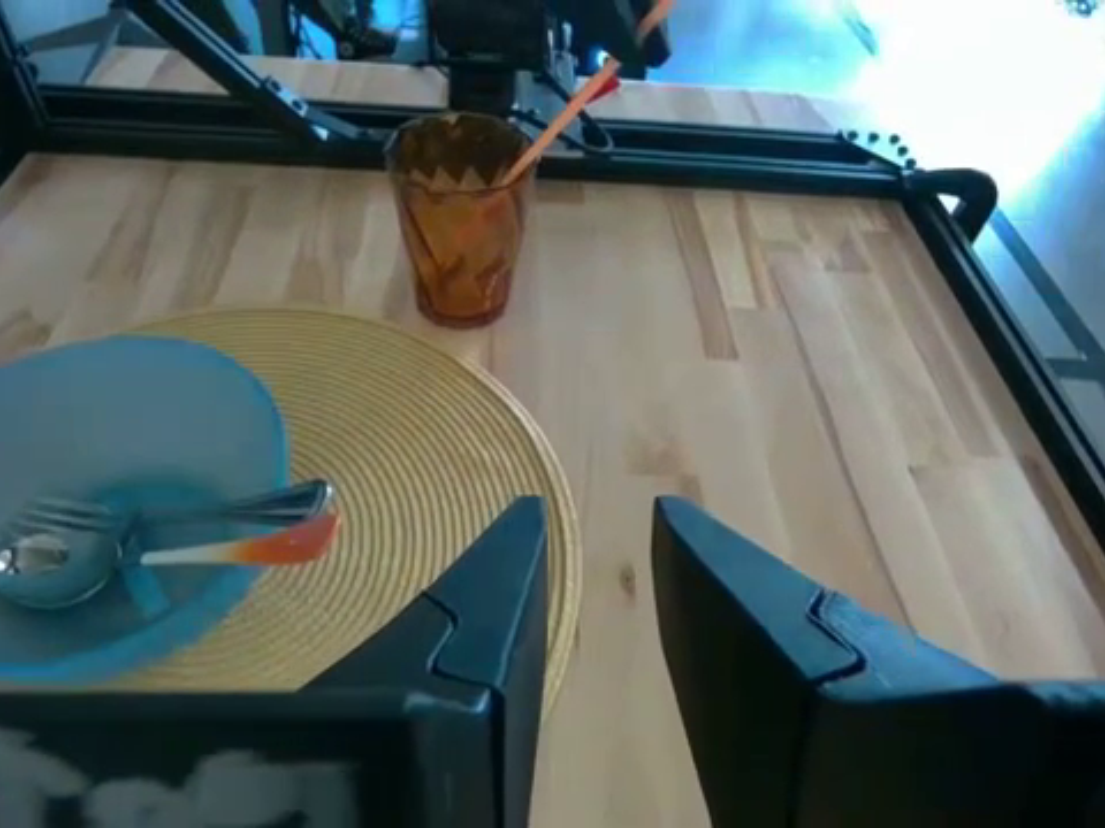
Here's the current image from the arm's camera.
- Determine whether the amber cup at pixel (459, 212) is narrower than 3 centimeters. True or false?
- false
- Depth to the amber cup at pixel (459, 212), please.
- 41.8 centimeters.
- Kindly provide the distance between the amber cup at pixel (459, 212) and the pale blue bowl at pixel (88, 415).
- 21.7 centimeters or so.
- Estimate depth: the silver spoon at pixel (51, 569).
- Somewhere near 34.0 centimeters.
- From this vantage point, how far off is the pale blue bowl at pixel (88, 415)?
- Roughly 37.1 centimeters from the viewpoint.
